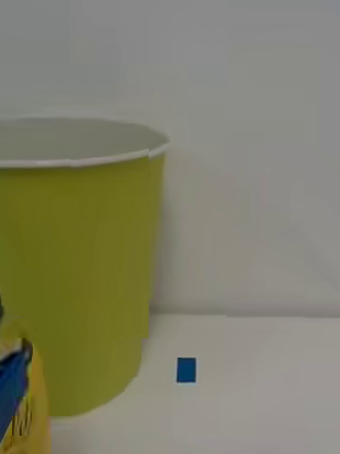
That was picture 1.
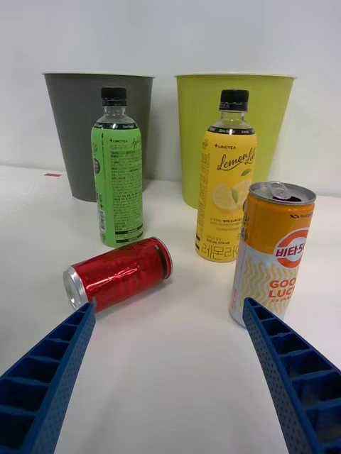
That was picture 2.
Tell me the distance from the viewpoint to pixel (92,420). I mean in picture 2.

19 centimetres, roughly.

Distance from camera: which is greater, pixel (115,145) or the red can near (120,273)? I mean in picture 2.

Pixel (115,145) is more distant.

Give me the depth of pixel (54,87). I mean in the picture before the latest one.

Roughly 47 centimetres.

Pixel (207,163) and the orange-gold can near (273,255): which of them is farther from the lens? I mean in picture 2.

Looks like pixel (207,163).

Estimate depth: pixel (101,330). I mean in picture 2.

Roughly 26 centimetres from the viewpoint.

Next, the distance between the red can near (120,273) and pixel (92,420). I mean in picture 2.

Roughly 12 centimetres.

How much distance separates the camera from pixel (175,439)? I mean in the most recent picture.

It's about 18 centimetres away.

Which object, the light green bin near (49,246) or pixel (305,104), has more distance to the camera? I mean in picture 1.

Pixel (305,104), it's more distant.

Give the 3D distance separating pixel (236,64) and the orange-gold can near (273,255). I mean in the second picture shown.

Somewhere around 47 centimetres.

